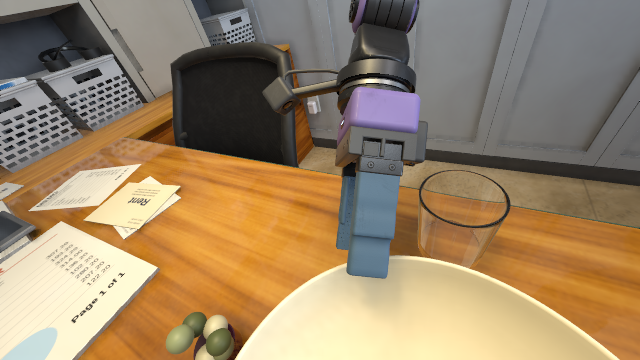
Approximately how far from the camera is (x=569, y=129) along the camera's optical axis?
3.718ft

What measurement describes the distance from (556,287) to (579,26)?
1219 millimetres

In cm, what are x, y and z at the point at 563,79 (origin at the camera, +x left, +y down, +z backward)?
(-104.9, -43.3, -102.8)

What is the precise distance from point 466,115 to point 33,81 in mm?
1798

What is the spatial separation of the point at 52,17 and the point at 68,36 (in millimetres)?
71

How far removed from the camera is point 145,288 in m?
0.34

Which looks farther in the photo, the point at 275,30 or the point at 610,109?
the point at 275,30

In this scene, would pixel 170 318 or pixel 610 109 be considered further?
pixel 610 109

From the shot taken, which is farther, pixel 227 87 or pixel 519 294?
pixel 227 87

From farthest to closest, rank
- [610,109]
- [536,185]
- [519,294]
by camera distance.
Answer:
[536,185] → [610,109] → [519,294]

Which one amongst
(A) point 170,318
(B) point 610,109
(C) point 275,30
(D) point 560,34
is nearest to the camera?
(A) point 170,318

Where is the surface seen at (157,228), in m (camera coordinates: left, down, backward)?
(0.293, 0.087, -0.430)

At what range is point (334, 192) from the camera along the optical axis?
411 millimetres

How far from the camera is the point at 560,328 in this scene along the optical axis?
0.483 ft

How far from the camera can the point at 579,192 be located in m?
1.18

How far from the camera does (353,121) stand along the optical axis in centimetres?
16.7

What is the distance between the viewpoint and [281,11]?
137.9cm

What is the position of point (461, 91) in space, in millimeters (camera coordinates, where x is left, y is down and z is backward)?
(-732, -458, -1233)

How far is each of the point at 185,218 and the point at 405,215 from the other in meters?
0.38

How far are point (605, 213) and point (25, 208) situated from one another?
81.35 inches

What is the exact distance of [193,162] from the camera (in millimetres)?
585

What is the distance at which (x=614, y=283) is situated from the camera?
0.24m

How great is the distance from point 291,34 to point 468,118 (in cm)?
113.3
